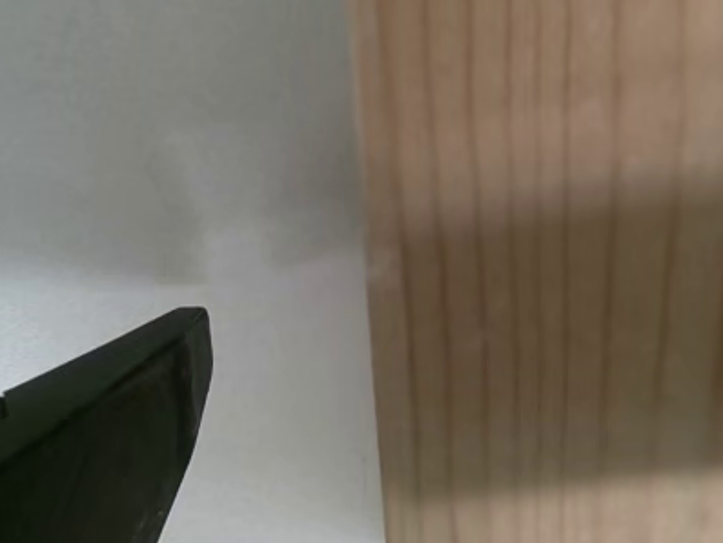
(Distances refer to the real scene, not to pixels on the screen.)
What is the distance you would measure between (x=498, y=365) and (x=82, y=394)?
45 millimetres

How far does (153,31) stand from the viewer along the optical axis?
11.1 cm

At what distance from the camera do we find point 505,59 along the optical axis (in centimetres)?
5.0

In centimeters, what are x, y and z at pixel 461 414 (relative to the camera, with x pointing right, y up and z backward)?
(0.9, -1.2, -6.3)

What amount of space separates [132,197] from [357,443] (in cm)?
6.1

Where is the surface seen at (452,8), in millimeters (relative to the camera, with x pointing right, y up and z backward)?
(6, 19, -49)

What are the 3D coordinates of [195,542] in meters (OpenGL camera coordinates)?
(-0.033, -0.054, -0.147)

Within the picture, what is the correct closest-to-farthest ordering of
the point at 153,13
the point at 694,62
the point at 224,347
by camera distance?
the point at 694,62
the point at 153,13
the point at 224,347

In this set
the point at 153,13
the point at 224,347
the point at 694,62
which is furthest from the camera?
the point at 224,347

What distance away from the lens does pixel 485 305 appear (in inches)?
2.28

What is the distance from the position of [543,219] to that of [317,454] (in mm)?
94

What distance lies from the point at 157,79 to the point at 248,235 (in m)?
0.03

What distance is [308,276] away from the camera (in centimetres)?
12.5

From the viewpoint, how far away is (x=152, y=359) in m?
0.09

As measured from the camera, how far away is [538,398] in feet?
0.20

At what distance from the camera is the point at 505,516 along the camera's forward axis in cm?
6.7

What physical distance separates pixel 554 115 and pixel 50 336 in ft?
0.36

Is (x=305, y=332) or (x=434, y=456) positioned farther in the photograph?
(x=305, y=332)

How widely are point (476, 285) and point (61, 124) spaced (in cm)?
8.7

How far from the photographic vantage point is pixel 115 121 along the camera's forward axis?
11.6 cm

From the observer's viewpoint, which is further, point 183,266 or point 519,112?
point 183,266

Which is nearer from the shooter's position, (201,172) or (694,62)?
(694,62)

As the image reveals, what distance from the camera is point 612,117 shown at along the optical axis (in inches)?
2.04
